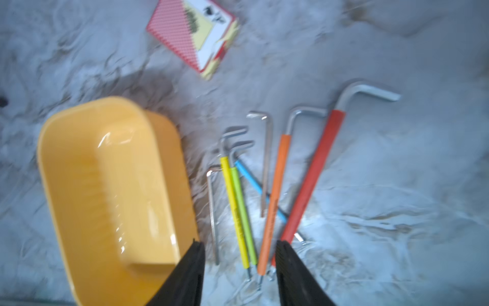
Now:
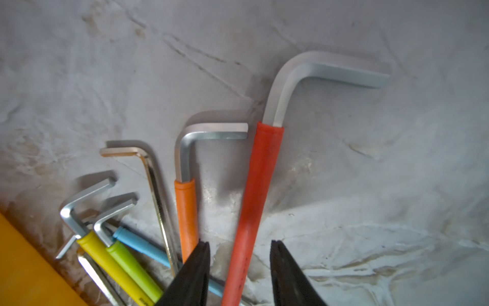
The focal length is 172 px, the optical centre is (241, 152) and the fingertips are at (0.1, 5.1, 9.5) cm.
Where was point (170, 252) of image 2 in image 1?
[261, 183]
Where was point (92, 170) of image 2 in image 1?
[236, 124]
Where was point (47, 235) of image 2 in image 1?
[192, 159]
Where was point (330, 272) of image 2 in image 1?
[362, 221]
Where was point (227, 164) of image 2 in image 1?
[309, 132]
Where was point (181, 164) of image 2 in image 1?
[287, 124]
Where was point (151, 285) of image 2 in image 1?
[242, 203]
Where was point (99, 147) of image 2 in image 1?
[245, 113]
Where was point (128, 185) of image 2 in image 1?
[252, 135]
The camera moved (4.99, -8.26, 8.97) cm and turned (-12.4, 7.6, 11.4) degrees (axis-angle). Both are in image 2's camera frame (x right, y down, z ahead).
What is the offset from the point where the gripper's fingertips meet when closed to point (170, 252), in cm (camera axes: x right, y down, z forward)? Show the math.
Match in image 1: (261, 183)
Lens distortion: small
Corrected for the turn = (261, 183) rotated by (12.4, -7.6, -11.4) degrees = (240, 143)
Disparity in y = 143 − 252 = -109 px
Pixels from centre = 143 − 152 = -9 px
Depth = (focal length × move down − pixels from centre × move ahead) / disparity = (172 × (-8.26) − (-9) × 8.97) / (-109) = (-1420.72 − (-80.73)) / (-109) = -1339.99 / (-109) = 12.3 cm
Right of the camera ≈ -5.1 cm
Down from the camera ≈ 6.7 cm
Offset = (right, down, depth) − fingertips = (-5.1, 6.7, 12.3) − (0.1, 5.1, 9.5) = (-5.2, 1.6, 2.8) cm
Between the fingers? no
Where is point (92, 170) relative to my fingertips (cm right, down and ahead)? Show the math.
Match in image 1: (236, 124)
Lens distortion: small
Corrected for the turn = (236, 124) rotated by (12.4, -7.6, -11.4) degrees = (202, 87)
Disparity in x = 202 − 92 = 110 px
Pixels from centre = 202 − 241 = -39 px
Depth = (focal length × move right − pixels from centre × move ahead) / disparity = (172 × 4.99 − (-39) × 8.97) / 110 = (858.28 − (-349.83)) / 110 = 1208.11 / 110 = 11.0 cm
Right of the camera = (x − centre x) × depth / focal length = (92 − 241) × 11.0 / 172 = -9.5 cm
Down from the camera = (y − centre y) × depth / focal length = (170 − 152) × 11.0 / 172 = 1.2 cm
Offset = (right, down, depth) − fingertips = (-9.5, 1.2, 11.0) − (0.1, 5.1, 9.5) = (-9.6, -3.9, 1.5) cm
Between the fingers? no
